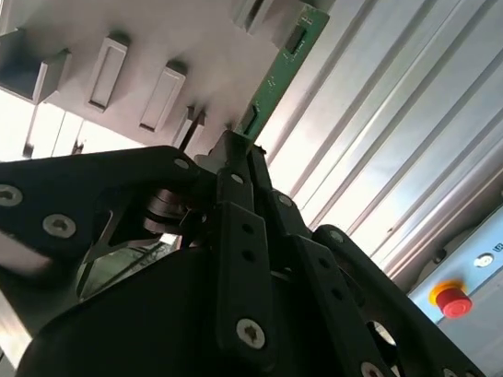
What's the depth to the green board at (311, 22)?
0.157 m
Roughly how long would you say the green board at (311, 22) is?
0.061 m
